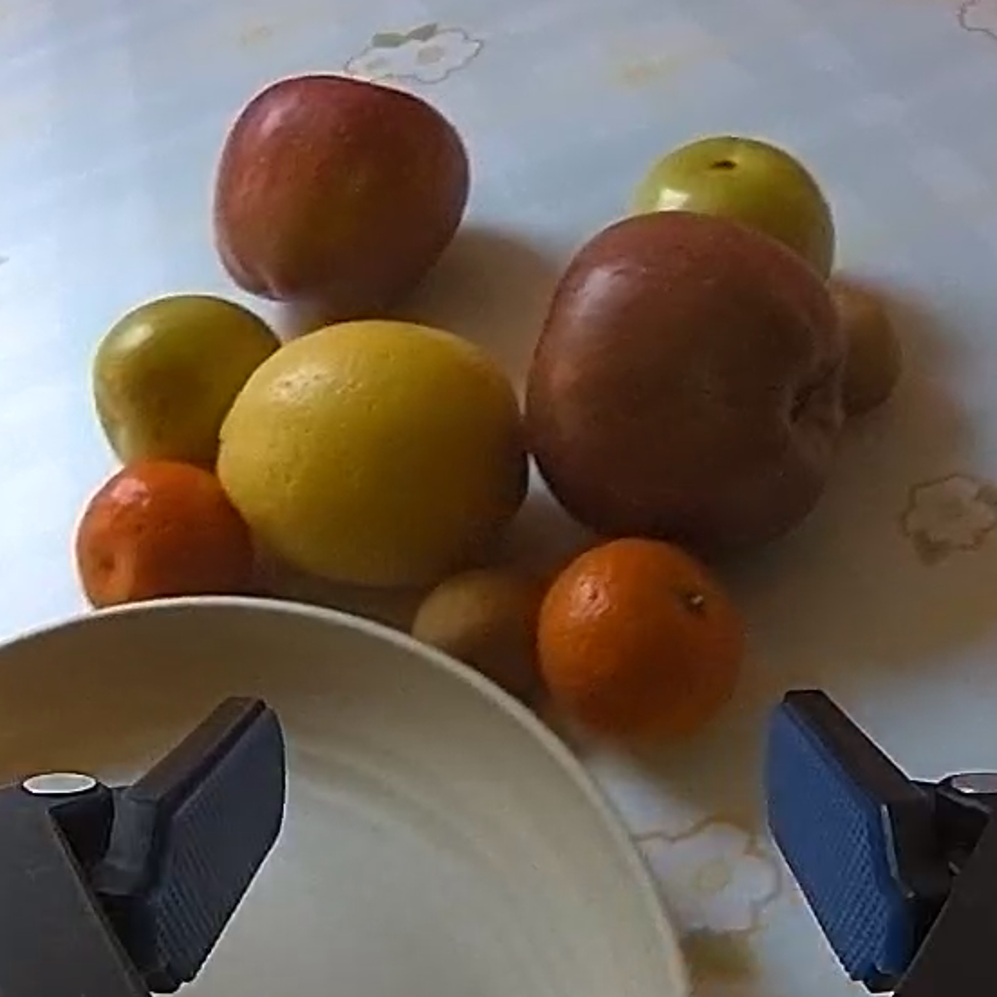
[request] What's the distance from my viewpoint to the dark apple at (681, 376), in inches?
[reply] roughly 9.6 inches
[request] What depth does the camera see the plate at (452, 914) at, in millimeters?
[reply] roughly 226 millimeters
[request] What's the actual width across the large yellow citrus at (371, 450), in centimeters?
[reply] roughly 6.2 centimeters
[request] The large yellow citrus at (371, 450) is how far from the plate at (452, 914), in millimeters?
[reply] roughly 88 millimeters
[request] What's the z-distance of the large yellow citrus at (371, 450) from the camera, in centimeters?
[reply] roughly 25.6 centimeters
